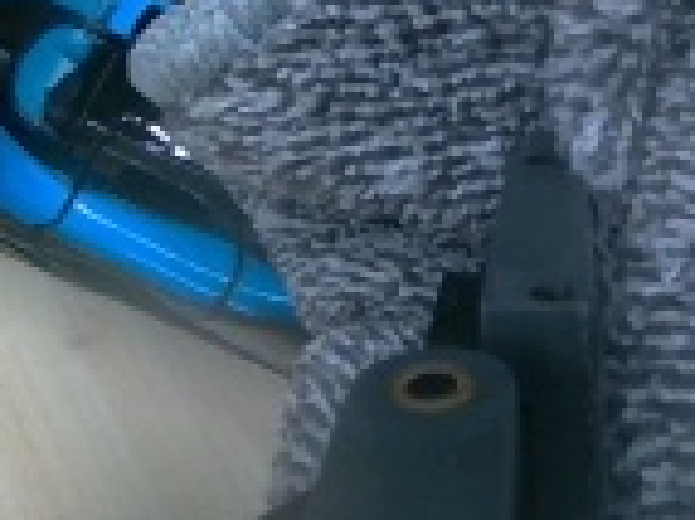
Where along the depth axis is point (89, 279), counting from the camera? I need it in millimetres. About 159 mm from the camera.
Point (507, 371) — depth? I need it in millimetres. Approximately 70 mm.
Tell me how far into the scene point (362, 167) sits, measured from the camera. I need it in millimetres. It's roughly 98 mm from the lens.
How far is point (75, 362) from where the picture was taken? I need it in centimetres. It's roughly 16.6 cm from the lens.
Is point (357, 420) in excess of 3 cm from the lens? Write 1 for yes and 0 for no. 1
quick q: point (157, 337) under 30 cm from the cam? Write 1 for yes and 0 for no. 1
